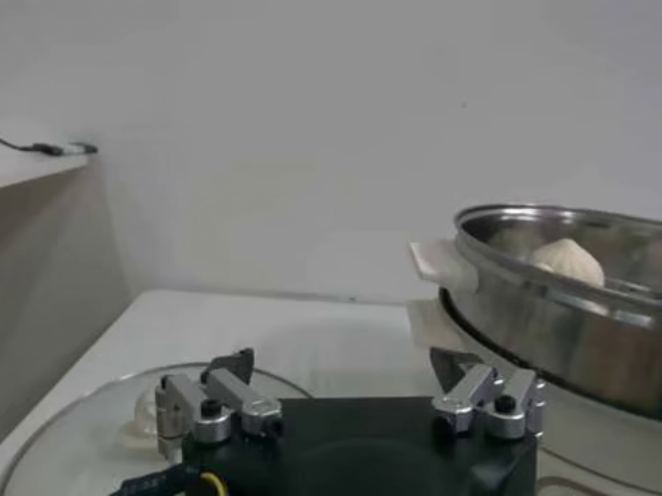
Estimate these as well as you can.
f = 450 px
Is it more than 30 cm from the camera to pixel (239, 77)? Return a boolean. True
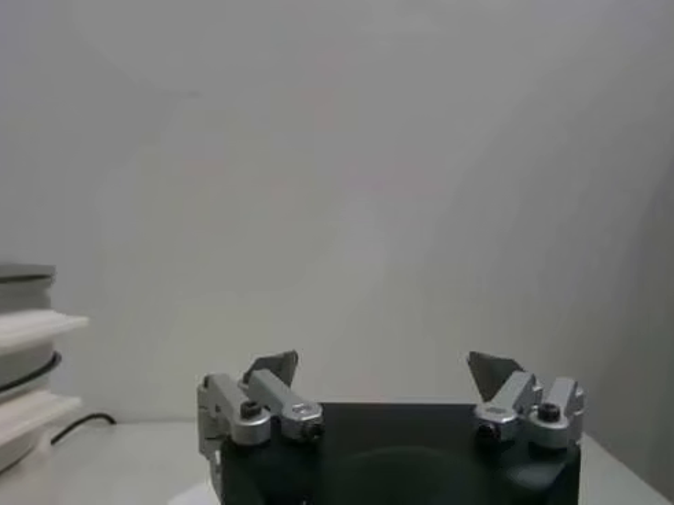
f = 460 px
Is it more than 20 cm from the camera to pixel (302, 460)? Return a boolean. False
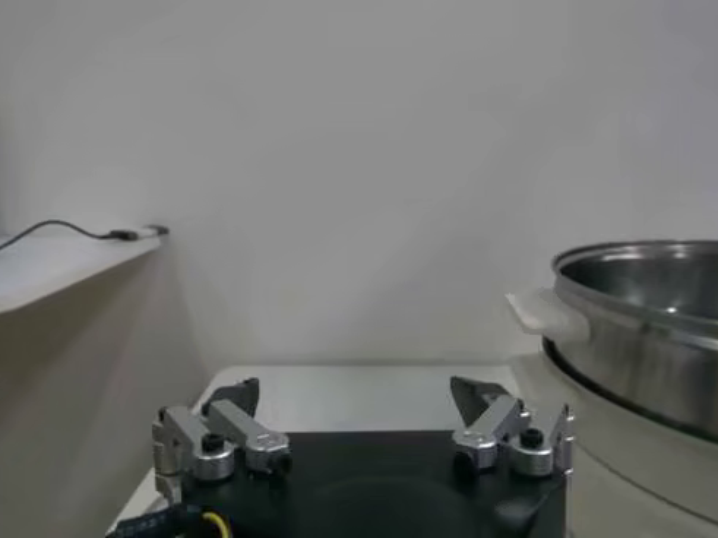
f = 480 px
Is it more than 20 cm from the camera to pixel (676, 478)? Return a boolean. True
